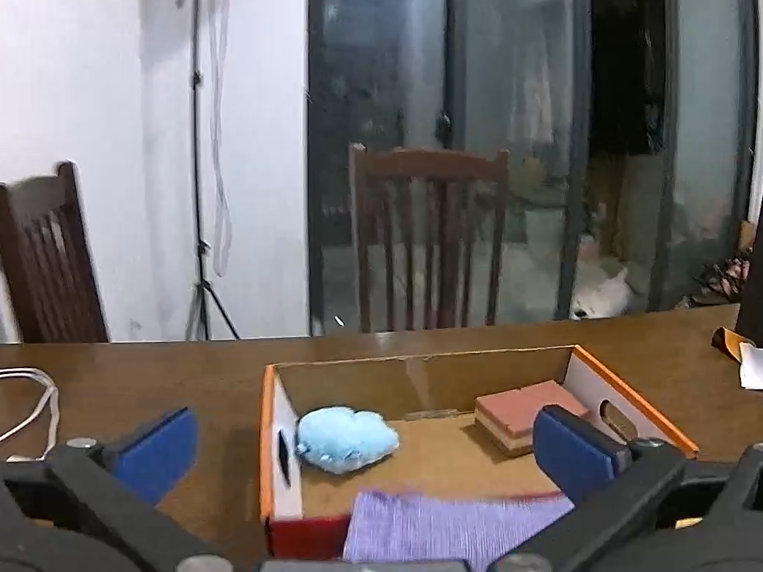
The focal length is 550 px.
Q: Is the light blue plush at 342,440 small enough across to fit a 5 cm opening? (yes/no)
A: No
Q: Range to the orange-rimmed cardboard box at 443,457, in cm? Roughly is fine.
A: 48 cm from the camera.
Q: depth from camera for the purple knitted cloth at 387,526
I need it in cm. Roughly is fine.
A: 28 cm.
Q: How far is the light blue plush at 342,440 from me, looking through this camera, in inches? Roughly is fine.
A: Somewhere near 18 in.
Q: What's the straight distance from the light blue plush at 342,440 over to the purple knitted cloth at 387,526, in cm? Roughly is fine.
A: It comes to 18 cm.
